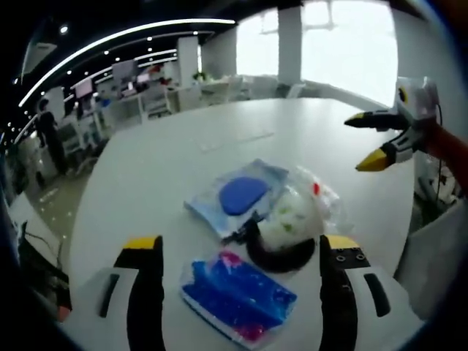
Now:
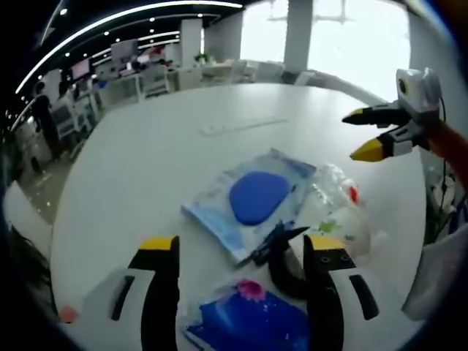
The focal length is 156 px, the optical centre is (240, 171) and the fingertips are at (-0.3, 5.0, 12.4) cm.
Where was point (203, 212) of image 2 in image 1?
[200, 206]
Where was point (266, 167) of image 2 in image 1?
[249, 174]
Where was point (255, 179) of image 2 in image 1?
[240, 183]
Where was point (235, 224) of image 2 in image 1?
[223, 214]
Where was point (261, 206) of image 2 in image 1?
[243, 202]
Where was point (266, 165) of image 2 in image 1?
[249, 172]
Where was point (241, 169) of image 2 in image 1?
[230, 176]
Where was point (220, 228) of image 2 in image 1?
[212, 218]
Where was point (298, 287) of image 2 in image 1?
[269, 260]
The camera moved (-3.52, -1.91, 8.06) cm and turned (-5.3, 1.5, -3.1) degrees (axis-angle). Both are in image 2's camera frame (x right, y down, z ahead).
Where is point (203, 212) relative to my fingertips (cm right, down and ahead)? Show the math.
Match in image 1: (200, 206)
Lens distortion: small
Corrected for the turn = (200, 206) rotated by (5.3, -1.5, 3.1) degrees = (195, 189)
Disparity in y = 189 - 212 = -23 px
Pixels from centre = 189 - 171 = 18 px
Depth = (focal length × move down - pixels from centre × move ahead) / disparity = (156 × (-1.91) - 18 × 8.06) / (-23) = (-297.96 - 145.08) / (-23) = -443.04 / (-23) = 19.3 cm
Right of the camera ≈ -4.8 cm
Down from the camera ≈ 5.3 cm
Offset = (right, down, depth) - fingertips = (-4.8, 5.3, 19.3) - (-0.3, 5.0, 12.4) = (-4.5, 0.3, 6.9) cm
Would the fingertips close on that exact spot? no
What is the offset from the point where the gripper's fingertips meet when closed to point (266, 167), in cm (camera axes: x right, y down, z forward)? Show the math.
Match in image 1: (249, 174)
Lens distortion: small
Corrected for the turn = (249, 174) rotated by (5.3, -1.5, 3.1) degrees = (245, 160)
Disparity in x = 245 - 266 = -21 px
Pixels from centre = 245 - 240 = 5 px
Depth = (focal length × move right - pixels from centre × move ahead) / disparity = (156 × (-3.52) - 5 × 8.06) / (-21) = (-549.12 - 40.3) / (-21) = -589.42 / (-21) = 28.1 cm
Right of the camera = (x - centre x) × depth / focal length = (266 - 240) × 28.1 / 156 = 4.7 cm
Down from the camera = (y - centre y) × depth / focal length = (167 - 171) × 28.1 / 156 = -0.7 cm
Offset = (right, down, depth) - fingertips = (4.7, -0.7, 28.1) - (-0.3, 5.0, 12.4) = (5.0, -5.7, 15.7) cm
Would the fingertips close on that exact spot? no
